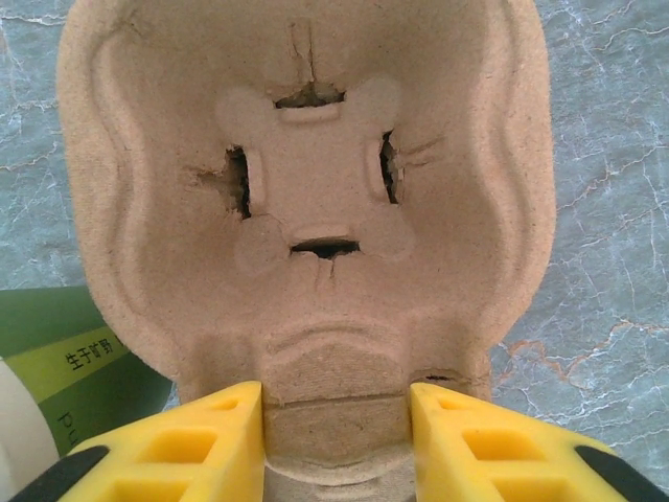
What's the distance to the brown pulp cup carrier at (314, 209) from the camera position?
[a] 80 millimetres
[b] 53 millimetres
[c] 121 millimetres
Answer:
c
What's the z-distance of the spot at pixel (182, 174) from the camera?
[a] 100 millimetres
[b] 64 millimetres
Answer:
a
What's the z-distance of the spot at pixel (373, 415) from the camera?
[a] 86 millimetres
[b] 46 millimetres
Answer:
a
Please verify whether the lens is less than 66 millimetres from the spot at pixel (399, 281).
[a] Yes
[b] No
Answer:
b
